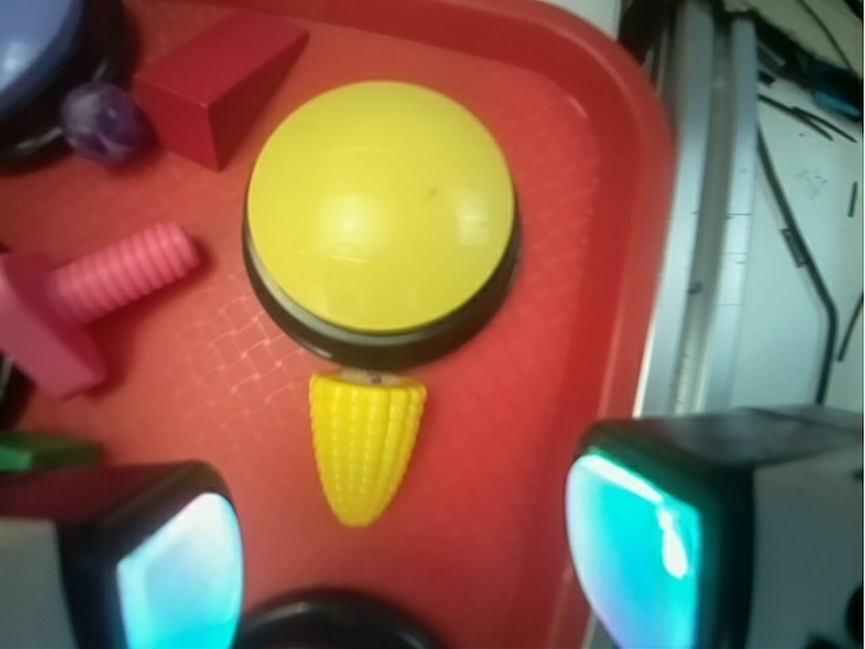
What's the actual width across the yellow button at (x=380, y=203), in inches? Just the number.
2.7
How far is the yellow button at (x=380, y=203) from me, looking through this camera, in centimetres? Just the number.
11.4
